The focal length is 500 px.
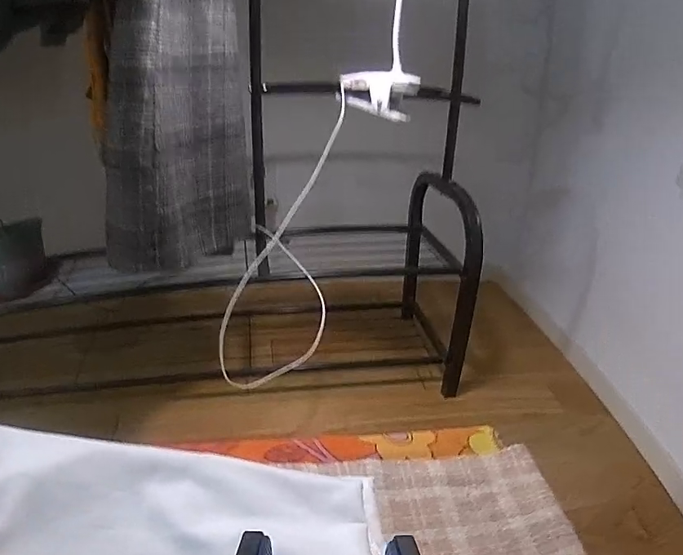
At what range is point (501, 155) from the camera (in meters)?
1.331

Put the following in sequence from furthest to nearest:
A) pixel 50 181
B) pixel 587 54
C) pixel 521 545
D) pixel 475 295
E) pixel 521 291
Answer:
pixel 521 291
pixel 50 181
pixel 587 54
pixel 475 295
pixel 521 545

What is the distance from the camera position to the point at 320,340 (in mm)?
1118

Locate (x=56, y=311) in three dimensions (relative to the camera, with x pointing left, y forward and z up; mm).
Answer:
(749, 1183, -50)

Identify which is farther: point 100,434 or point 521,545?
point 100,434

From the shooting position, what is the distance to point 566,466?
2.599 ft

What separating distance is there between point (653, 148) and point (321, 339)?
2.703ft

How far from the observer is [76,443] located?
0.844ft

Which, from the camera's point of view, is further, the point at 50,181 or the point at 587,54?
the point at 50,181

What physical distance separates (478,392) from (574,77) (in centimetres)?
80.5

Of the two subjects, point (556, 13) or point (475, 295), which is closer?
point (475, 295)

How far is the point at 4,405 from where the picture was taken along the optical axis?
0.859 metres

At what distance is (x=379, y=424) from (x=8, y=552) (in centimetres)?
74.4

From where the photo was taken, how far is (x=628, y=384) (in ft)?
2.976

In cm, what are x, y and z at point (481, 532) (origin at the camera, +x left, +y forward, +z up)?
(-9.9, 30.0, -16.8)

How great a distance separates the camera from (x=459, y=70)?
33.15 inches

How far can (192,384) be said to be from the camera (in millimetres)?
951

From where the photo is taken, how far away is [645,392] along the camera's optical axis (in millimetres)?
851

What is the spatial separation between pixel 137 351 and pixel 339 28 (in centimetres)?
90.2

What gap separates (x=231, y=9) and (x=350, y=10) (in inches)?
22.86

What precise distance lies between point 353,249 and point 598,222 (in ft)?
1.841

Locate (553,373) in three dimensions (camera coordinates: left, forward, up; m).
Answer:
(-0.492, 1.076, -0.199)

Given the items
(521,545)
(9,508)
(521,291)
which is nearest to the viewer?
(9,508)
